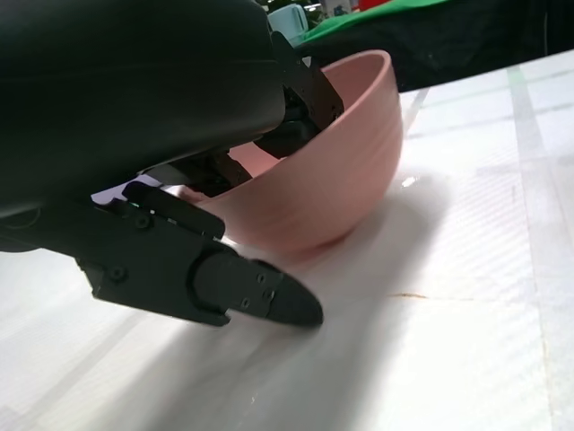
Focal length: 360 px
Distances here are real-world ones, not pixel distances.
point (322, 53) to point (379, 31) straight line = 13 centimeters
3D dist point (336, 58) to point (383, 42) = 11 centimeters
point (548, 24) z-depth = 62 centimeters
